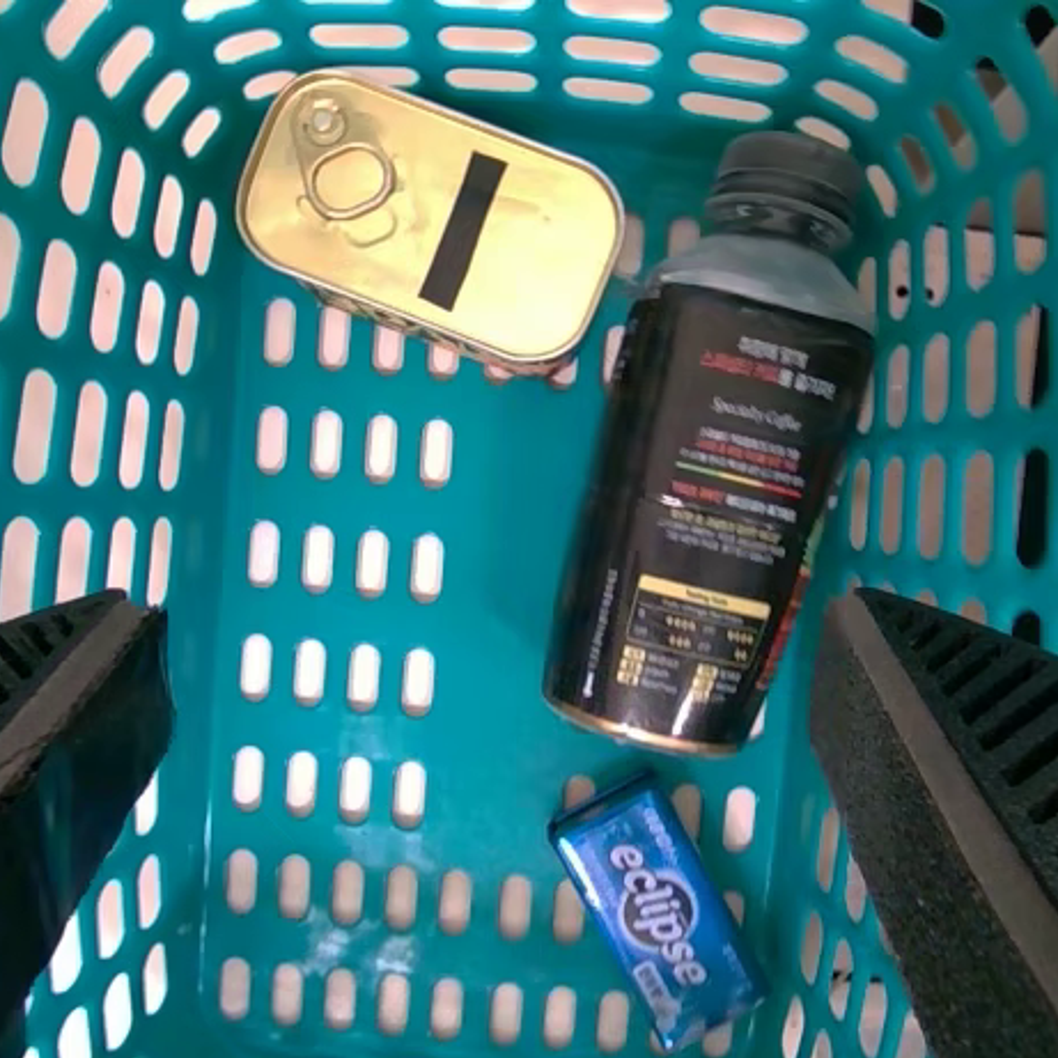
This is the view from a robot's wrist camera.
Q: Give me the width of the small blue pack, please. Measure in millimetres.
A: 37
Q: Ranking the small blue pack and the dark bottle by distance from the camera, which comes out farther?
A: small blue pack
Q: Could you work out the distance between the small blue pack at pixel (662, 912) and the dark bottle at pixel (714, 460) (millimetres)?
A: 143
